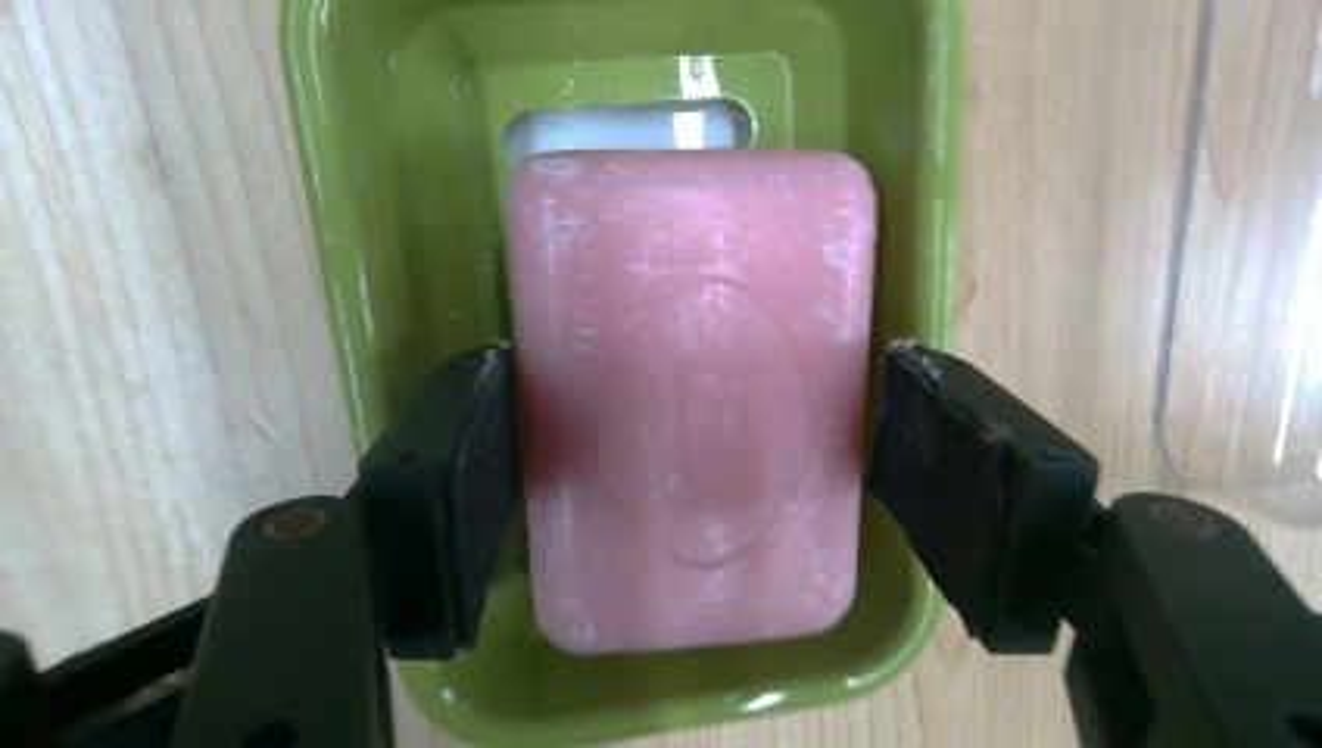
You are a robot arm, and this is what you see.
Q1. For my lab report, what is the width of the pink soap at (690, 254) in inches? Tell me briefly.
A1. Somewhere near 1.7 inches.

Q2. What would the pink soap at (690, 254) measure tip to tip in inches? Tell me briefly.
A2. Roughly 2.5 inches.

